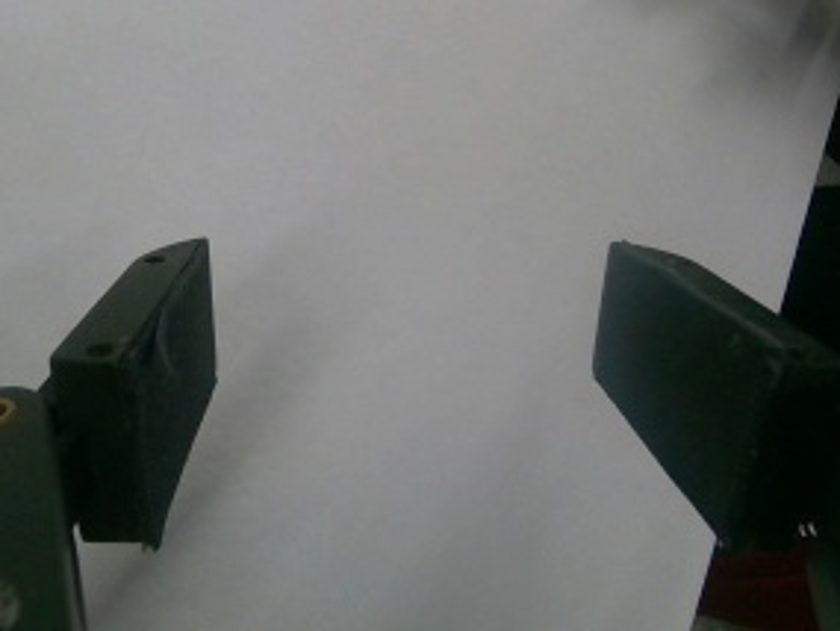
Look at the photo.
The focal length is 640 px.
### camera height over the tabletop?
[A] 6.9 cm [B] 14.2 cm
[B]

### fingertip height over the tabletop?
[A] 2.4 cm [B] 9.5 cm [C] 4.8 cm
[C]

